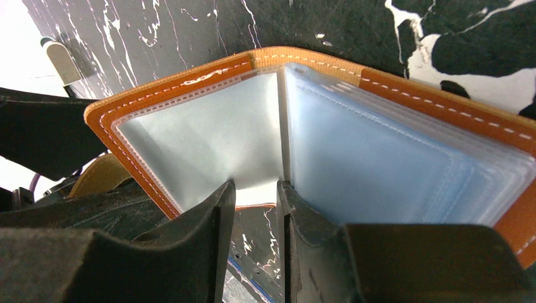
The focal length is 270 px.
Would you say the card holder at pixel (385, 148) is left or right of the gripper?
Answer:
right
